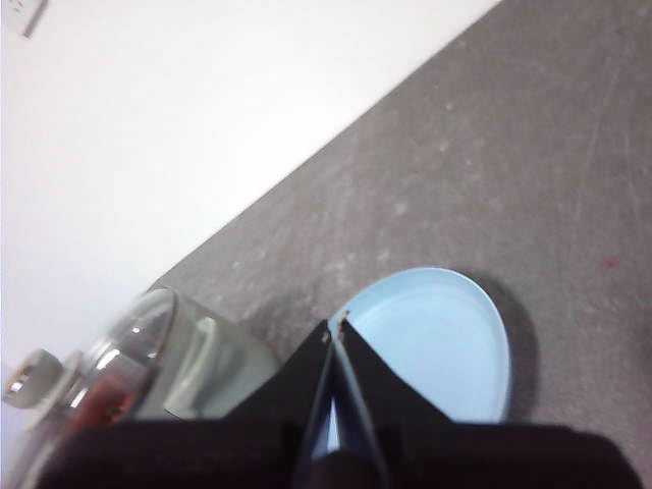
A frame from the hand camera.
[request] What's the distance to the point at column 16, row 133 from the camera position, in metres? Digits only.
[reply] 0.872
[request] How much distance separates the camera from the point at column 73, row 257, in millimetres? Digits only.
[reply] 1066
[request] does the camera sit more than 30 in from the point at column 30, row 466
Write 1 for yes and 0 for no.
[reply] 0
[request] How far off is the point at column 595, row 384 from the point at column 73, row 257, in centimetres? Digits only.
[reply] 110.6
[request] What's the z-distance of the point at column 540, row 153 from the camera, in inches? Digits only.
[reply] 15.2
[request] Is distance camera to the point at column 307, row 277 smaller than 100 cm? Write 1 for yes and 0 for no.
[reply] 1
